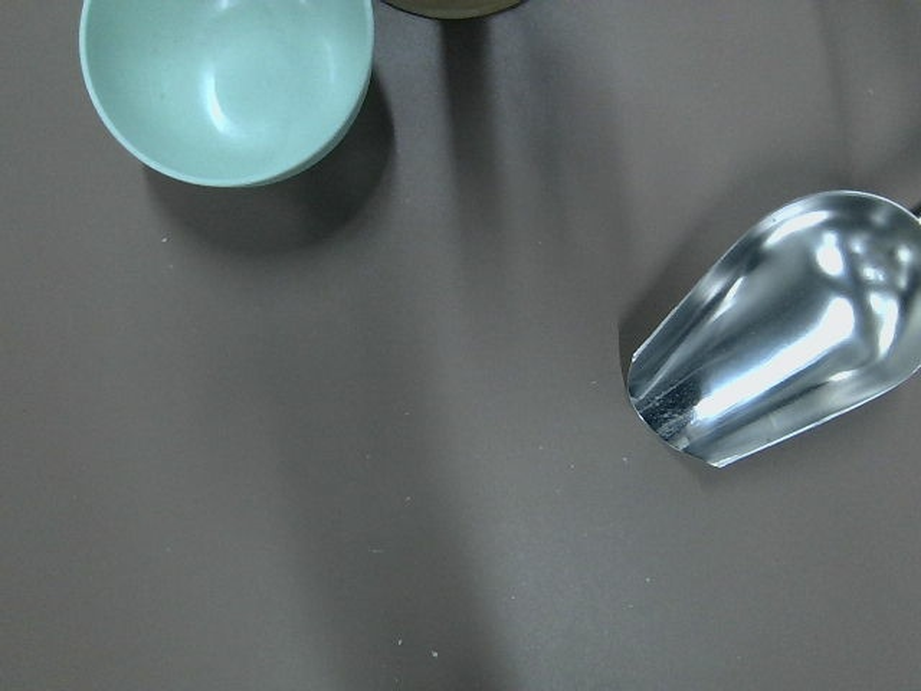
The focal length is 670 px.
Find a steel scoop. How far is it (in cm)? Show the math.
Location: (797, 330)
Edge pixels: (736, 242), (833, 416)
Size in pixels = √((833 − 736)² + (416 − 242)²) = 199 px
True size ≈ 9.3 cm
Distance from the camera = focal length × true size ÷ size in pixels = 670 × 9.3 ÷ 199 = 31.3 cm
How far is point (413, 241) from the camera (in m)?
0.345
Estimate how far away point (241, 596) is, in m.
0.351
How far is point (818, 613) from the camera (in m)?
0.337
